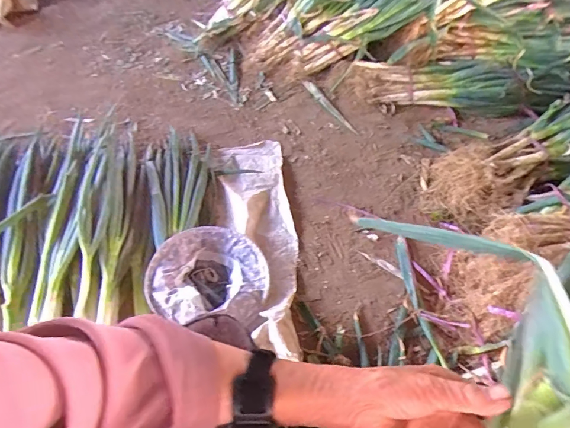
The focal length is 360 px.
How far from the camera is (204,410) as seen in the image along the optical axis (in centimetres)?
30.0

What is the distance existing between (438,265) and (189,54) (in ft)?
4.44

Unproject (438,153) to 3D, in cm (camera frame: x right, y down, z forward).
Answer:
(51.7, -20.2, 119.0)

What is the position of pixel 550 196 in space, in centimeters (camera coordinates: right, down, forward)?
(68.4, -4.5, 90.3)

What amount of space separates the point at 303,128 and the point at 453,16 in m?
0.69

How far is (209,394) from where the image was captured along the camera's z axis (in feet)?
0.99

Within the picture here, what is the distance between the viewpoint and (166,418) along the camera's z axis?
29.6 cm

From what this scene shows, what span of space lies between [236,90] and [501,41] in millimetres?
1032

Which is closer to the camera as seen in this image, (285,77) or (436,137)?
(436,137)

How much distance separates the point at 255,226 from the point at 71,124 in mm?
803

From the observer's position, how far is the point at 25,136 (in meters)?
1.25

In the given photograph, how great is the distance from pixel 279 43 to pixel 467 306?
1156 millimetres

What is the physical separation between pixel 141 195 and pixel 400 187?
30.33 inches

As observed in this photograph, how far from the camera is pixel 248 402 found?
29.9 centimetres

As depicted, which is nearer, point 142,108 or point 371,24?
point 371,24

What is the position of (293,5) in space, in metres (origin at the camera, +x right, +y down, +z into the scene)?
(0.034, -0.793, 1.360)

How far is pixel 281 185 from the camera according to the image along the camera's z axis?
3.661 ft

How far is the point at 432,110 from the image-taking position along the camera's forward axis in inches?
51.59

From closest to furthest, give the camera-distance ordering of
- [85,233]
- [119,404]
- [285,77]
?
[119,404]
[85,233]
[285,77]

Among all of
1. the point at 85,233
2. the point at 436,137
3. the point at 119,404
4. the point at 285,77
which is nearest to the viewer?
the point at 119,404

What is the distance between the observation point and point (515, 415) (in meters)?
0.28

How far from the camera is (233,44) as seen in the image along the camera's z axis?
1.52 metres
